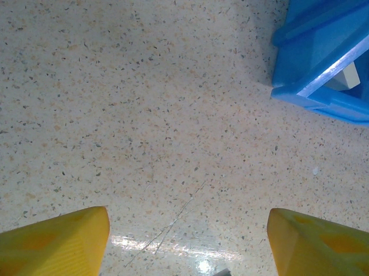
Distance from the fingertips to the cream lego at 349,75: 0.228 m.
